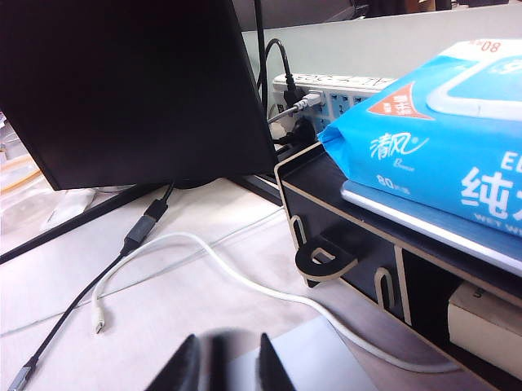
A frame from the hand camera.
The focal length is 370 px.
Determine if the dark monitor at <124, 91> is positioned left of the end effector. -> yes
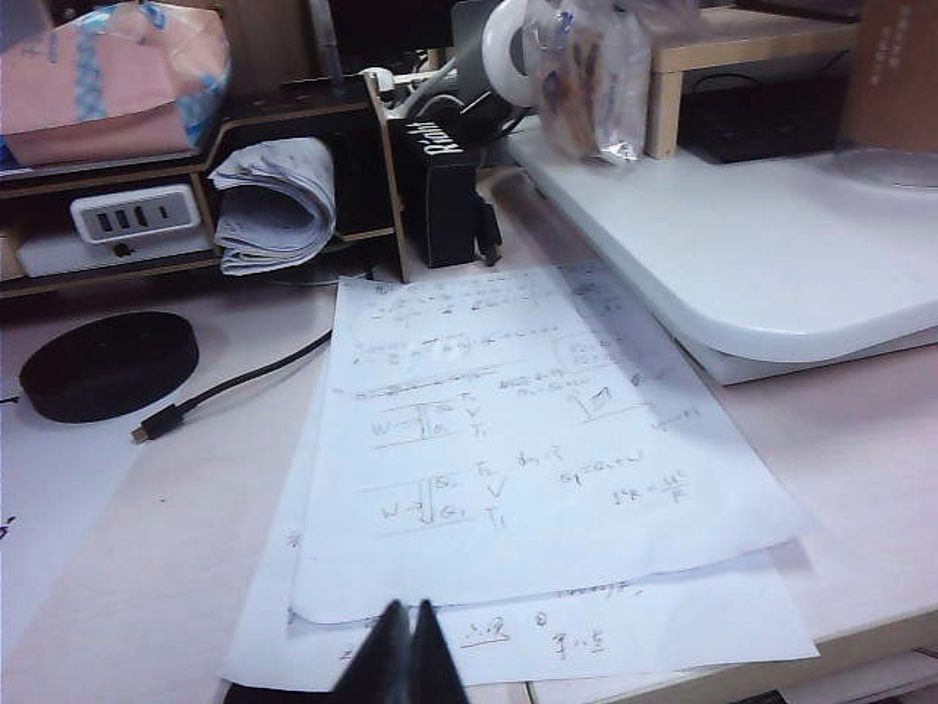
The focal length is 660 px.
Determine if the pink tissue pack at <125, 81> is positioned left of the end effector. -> yes
